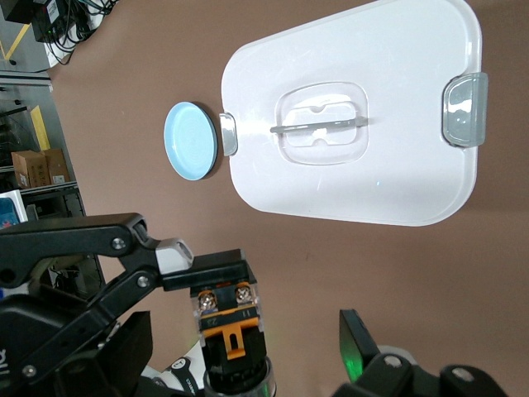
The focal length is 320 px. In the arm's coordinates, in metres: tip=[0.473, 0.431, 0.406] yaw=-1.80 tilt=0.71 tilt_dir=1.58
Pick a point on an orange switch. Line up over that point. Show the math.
Orange switch: at (227, 318)
Spot straight below the gripper: (400, 205)
Error right in the image ~ 0.012 m, ignoring height (the point only appears left of the landing spot because of the viewpoint)
Error up in the image ~ 0.018 m, ignoring height (the point only appears below the landing spot because of the viewpoint)
Image right, in the arm's axes = (cos(yaw), sin(yaw)) = (cos(-1.80), sin(-1.80)) = (-0.227, -0.974)
Image up, in the arm's axes = (-sin(yaw), cos(yaw)) = (0.974, -0.227)
Move = error right * image right + error up * image up = 0.012 * (-0.227, -0.974) + 0.018 * (0.974, -0.227) = (0.015, -0.016) m
Target = tip + move = (0.473, 0.431) + (0.015, -0.016) = (0.488, 0.415) m
Distance to move = sqrt(0.015**2 + (-0.016)**2) = 0.022 m
Already lined up (within 0.02 m)? 0.022 >= 0.02, so no
